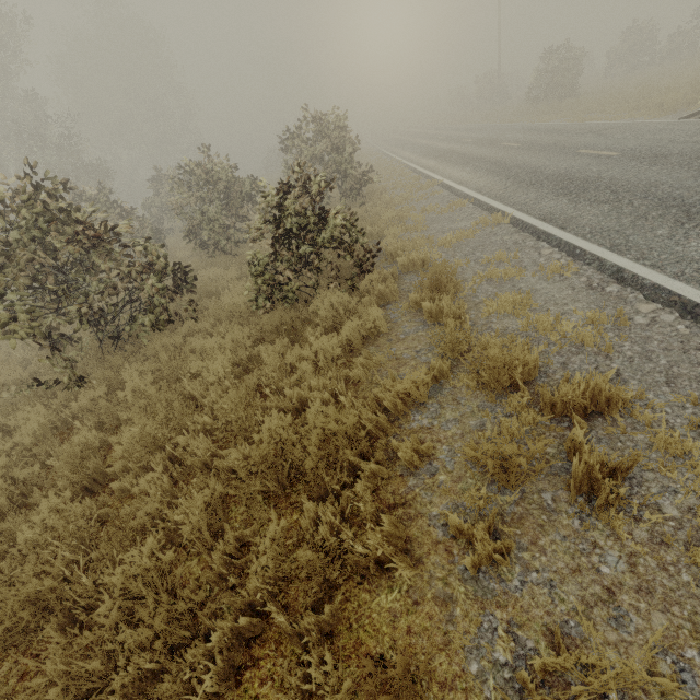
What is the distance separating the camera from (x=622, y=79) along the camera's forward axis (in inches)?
964

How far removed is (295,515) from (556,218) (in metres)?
7.36

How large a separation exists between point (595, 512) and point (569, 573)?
535mm

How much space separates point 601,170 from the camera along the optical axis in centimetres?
866

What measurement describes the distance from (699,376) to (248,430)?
4663 mm

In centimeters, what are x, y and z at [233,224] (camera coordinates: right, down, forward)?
(-401, -432, 1206)

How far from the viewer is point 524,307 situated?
195 inches

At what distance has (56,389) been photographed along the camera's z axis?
6832 millimetres

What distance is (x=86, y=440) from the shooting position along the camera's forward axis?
461 centimetres

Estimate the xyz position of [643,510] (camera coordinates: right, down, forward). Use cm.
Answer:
(214, 117, 255)

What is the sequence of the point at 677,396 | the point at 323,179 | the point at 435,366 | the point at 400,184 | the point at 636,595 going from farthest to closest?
the point at 400,184 > the point at 323,179 > the point at 435,366 > the point at 677,396 > the point at 636,595

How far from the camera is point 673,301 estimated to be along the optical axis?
4.21m

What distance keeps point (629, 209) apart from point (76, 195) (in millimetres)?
16146

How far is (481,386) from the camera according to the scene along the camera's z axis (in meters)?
3.95

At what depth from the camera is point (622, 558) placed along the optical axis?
2346 mm

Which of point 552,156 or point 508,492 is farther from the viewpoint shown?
point 552,156

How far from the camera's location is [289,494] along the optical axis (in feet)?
12.2

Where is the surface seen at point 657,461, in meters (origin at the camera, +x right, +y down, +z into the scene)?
(2.47, 0.89, 2.81)

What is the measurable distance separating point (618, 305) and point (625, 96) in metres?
20.9

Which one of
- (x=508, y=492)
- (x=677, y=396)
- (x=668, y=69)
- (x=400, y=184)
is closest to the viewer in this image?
(x=508, y=492)

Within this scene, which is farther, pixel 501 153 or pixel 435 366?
pixel 501 153

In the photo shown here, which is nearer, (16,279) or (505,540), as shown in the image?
(505,540)
